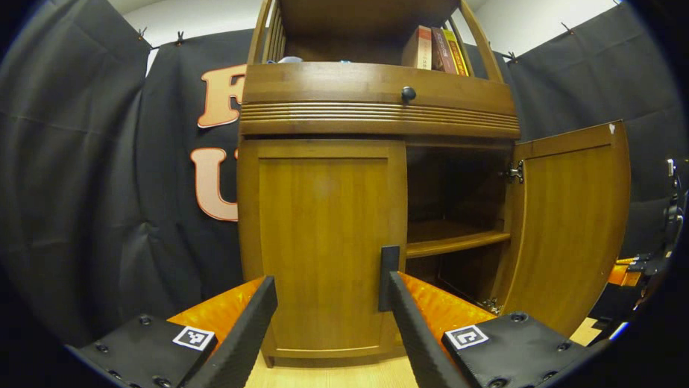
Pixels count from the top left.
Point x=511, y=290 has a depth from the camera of 42.0 cm.
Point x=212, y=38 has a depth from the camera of 83.0 cm.
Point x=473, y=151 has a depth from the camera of 46.2 cm.
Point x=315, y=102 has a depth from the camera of 37.0 cm.
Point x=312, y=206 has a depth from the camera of 38.5 cm.
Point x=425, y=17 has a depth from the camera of 59.5 cm.
